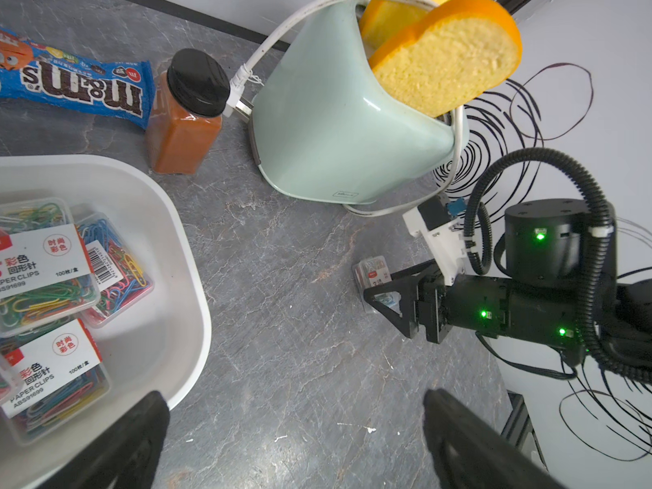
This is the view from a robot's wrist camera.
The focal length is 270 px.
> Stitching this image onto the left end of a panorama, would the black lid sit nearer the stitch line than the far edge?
No
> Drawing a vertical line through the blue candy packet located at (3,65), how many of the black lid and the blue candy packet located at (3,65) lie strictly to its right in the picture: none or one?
One
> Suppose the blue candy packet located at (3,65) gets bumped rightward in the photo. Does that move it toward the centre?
Yes
